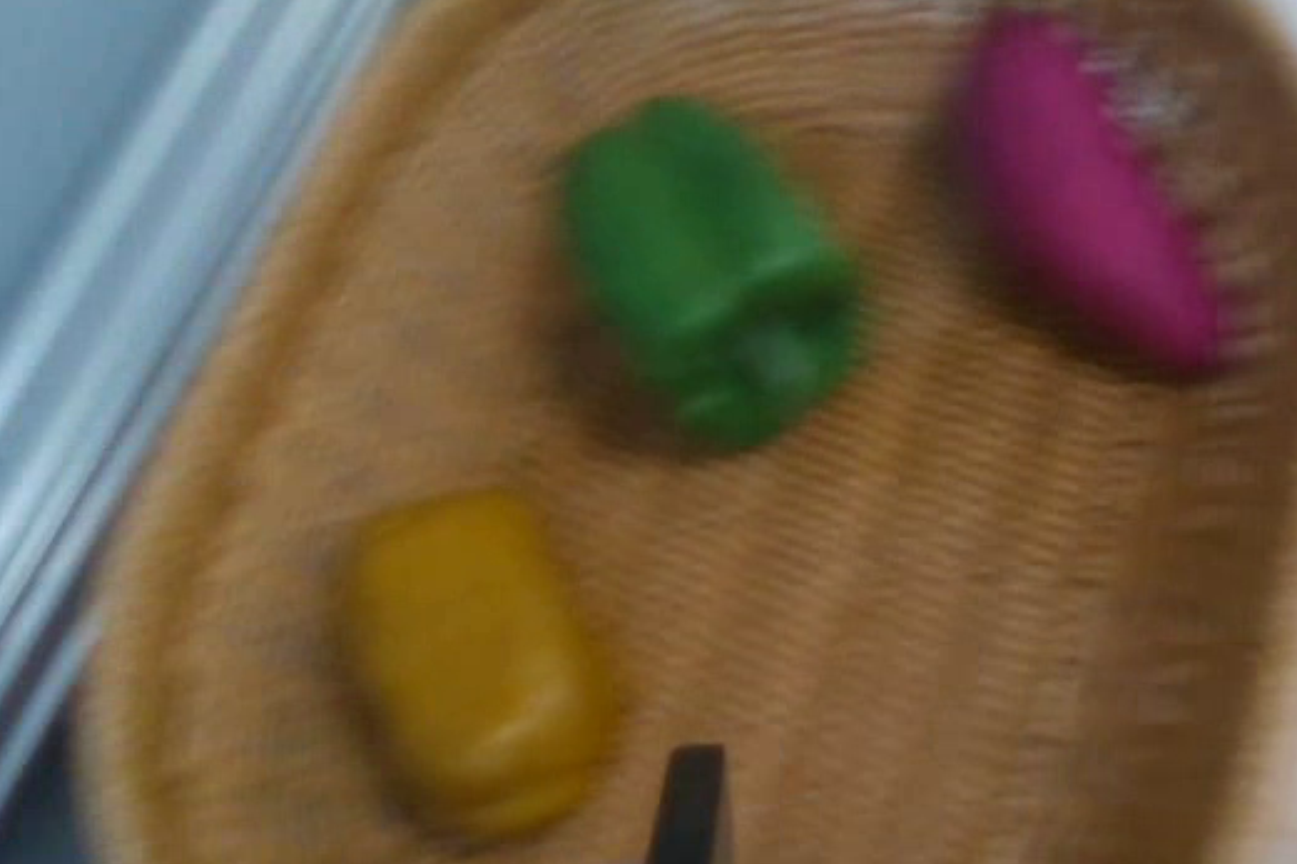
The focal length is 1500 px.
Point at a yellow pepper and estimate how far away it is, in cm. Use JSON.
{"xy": [474, 658], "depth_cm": 35.5}
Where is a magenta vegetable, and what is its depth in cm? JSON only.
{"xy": [1089, 187], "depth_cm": 38.7}
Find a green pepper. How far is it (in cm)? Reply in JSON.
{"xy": [708, 265], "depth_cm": 36.5}
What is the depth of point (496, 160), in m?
0.435
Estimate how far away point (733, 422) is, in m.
0.396
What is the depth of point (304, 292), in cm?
39.6
